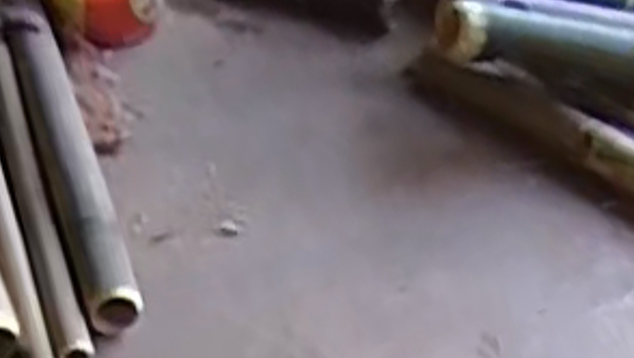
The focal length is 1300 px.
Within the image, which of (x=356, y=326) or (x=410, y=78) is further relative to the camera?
(x=410, y=78)

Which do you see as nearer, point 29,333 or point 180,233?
point 29,333

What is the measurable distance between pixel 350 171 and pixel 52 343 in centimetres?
43.2

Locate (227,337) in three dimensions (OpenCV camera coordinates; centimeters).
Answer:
(-7.6, 13.4, 110.3)

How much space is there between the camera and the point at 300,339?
3.579 feet

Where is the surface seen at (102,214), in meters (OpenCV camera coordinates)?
(-0.195, 0.032, 1.181)

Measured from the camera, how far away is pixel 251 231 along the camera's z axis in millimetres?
1270

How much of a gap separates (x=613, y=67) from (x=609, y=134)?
0.093 metres

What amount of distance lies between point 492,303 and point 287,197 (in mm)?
240

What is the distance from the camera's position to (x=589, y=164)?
4.578 feet

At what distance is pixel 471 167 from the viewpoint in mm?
1404

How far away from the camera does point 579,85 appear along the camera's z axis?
1.475 metres

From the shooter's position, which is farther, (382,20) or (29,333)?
(382,20)

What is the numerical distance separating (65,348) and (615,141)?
26.02 inches

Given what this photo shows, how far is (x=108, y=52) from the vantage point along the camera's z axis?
154.6 centimetres

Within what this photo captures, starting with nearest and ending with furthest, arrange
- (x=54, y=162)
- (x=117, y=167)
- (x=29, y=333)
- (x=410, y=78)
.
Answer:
(x=29, y=333) < (x=54, y=162) < (x=117, y=167) < (x=410, y=78)

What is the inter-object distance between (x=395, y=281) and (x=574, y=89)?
1.217ft

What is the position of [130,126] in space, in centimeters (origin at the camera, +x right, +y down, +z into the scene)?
(-20.4, -5.8, 141.8)

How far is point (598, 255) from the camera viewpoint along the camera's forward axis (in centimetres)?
130.3

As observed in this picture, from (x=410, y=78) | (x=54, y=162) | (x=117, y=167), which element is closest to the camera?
(x=54, y=162)

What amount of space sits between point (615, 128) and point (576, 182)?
4.12 inches

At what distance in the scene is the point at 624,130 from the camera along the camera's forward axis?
1.466 m

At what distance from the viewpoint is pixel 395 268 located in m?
1.264
